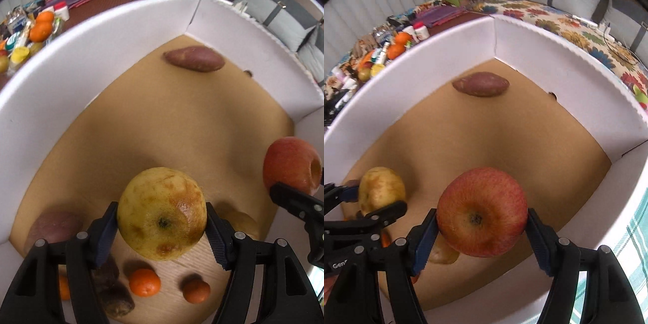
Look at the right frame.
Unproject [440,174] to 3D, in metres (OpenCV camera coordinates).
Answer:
(-0.060, 0.016, 0.199)

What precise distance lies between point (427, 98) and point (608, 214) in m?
0.297

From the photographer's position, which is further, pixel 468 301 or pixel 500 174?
pixel 468 301

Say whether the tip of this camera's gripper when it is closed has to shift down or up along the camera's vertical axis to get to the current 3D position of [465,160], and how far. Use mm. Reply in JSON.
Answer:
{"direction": "up", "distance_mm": 46}

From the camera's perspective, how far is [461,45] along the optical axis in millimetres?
197

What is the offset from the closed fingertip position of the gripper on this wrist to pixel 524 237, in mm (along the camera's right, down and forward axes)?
(51, 47, 41)

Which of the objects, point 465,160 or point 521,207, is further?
point 465,160

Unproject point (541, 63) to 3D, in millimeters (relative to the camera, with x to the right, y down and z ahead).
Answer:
(84, -152, 188)

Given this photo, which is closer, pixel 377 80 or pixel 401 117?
pixel 377 80

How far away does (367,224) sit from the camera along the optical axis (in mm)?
93

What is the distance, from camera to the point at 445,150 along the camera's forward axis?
20.9 cm

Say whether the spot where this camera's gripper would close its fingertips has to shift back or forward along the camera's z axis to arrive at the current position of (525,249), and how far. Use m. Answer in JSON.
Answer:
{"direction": "forward", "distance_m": 0.036}

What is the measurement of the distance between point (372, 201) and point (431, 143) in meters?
0.118

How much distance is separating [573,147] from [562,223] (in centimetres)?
10.6

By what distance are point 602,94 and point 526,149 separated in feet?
0.429

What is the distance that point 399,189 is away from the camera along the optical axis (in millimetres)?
152

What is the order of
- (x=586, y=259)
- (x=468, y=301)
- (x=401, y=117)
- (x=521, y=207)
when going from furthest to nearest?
1. (x=401, y=117)
2. (x=468, y=301)
3. (x=521, y=207)
4. (x=586, y=259)

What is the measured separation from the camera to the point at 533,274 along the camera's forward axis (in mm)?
107

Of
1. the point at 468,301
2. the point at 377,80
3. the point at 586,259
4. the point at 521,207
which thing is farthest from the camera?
the point at 377,80

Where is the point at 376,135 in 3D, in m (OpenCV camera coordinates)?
(-0.196, -0.051, 0.223)

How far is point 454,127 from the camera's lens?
8.59 inches

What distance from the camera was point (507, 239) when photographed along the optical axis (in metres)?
0.084

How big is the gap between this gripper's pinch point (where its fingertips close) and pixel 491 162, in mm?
84

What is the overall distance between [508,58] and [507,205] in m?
0.266

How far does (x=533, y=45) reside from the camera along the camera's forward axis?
0.563 feet

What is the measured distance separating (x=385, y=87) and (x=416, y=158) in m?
0.121

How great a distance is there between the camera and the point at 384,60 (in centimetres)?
34.9
